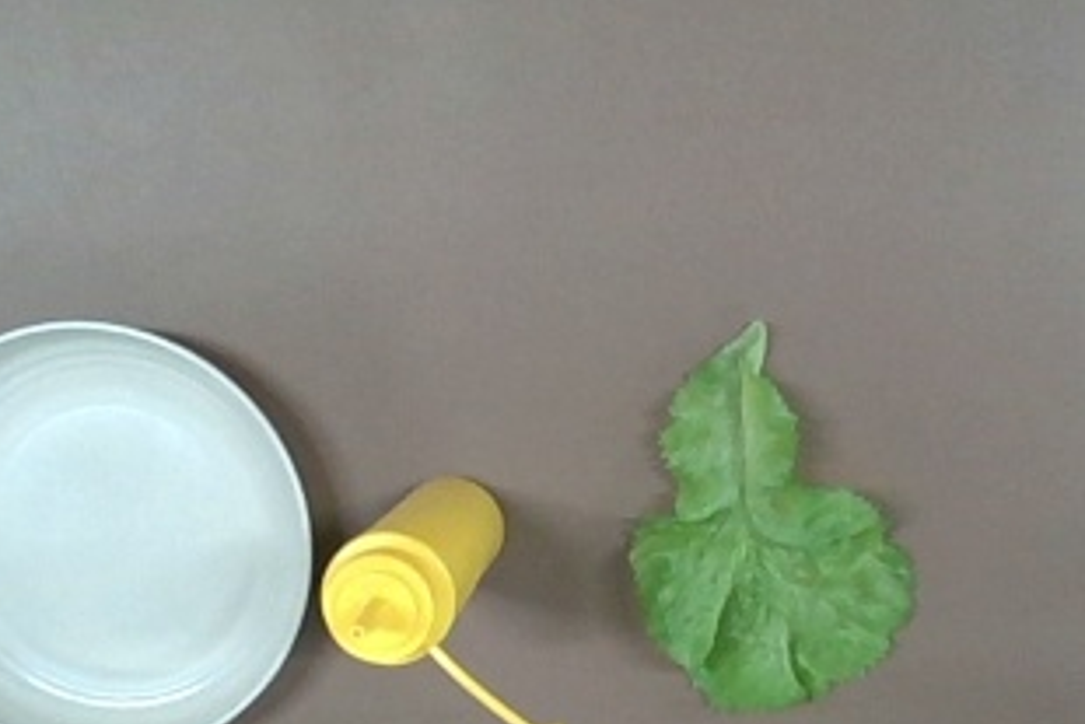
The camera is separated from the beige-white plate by 620 mm.
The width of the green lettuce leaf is 96 mm.
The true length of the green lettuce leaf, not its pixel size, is 142 mm.
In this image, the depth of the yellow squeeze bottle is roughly 461 mm.
